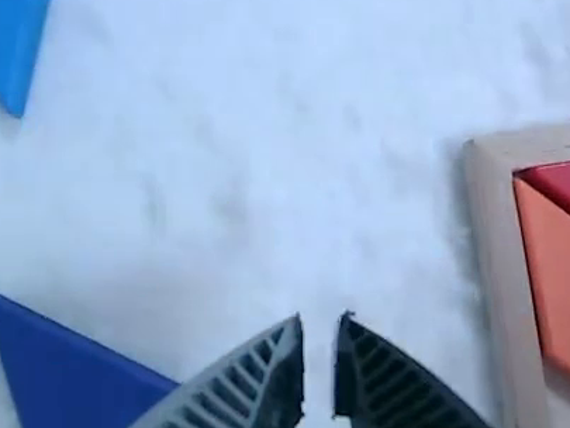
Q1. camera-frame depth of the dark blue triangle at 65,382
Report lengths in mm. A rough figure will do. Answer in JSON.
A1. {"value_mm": 161}

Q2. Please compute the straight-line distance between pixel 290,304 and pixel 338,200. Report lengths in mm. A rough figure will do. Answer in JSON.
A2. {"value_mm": 31}

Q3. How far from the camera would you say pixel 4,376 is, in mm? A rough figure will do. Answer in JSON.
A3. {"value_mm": 168}

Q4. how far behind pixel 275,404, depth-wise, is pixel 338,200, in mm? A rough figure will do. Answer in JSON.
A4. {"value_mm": 67}

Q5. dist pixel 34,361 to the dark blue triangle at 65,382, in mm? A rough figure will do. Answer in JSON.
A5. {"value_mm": 9}

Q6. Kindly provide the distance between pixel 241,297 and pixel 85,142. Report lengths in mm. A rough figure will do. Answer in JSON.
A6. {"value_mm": 58}

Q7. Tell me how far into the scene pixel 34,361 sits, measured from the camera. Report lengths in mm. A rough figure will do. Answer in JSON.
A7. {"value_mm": 162}

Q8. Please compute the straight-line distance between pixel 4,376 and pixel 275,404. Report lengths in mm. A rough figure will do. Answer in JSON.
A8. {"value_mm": 94}

